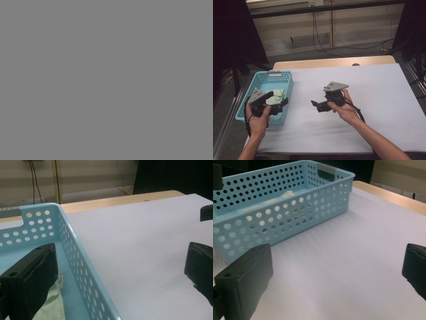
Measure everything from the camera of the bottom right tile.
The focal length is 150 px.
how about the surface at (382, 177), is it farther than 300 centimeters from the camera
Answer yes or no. no
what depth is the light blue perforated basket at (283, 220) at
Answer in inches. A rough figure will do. I'd estimate 10 inches.
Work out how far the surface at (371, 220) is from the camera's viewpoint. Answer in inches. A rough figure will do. Somewhere near 12 inches.
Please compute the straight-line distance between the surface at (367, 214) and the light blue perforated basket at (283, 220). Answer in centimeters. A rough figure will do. It's about 19 centimeters.
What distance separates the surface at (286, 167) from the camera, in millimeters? It's roughly 401 millimeters from the lens.
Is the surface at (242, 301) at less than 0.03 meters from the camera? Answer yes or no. no
